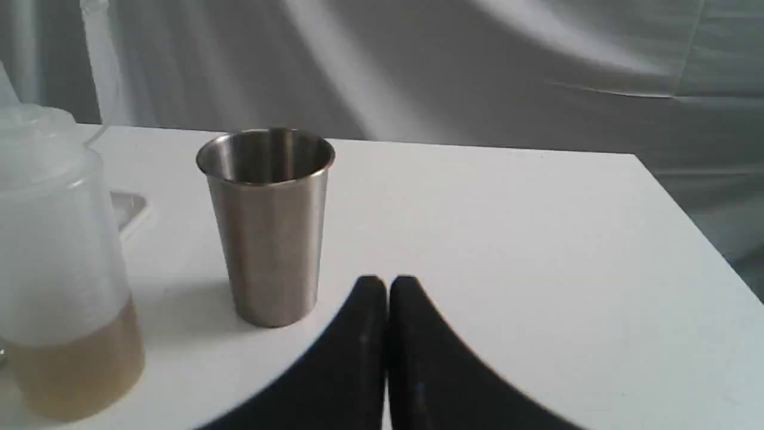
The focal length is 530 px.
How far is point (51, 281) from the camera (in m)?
0.275
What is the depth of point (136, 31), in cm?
92.5
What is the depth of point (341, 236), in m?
0.504
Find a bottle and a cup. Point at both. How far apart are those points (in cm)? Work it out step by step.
Bottle: pixel (60, 269), depth ≈ 27.5 cm
Cup: pixel (267, 227), depth ≈ 33.6 cm
Gap across the image ≈ 9.4 cm
Depth gap = 33.6 - 27.5 = 6.1 cm
Total distance = √(gap across the image² + depth gap²) = √(9.4² + 6.1²) = 11.2 cm
